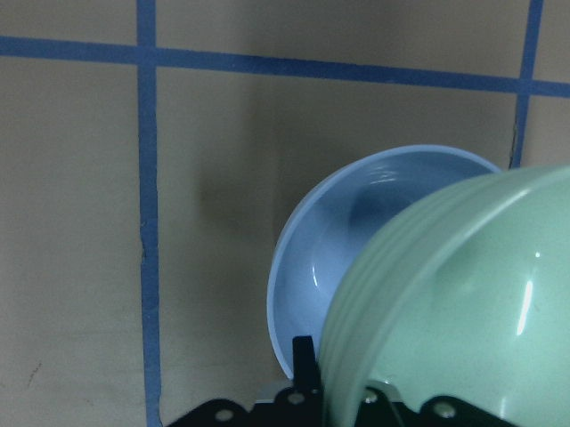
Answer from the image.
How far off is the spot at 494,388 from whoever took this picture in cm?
17.8 centimetres
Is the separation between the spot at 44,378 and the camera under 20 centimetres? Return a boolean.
False
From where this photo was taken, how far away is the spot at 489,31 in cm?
25.8 centimetres
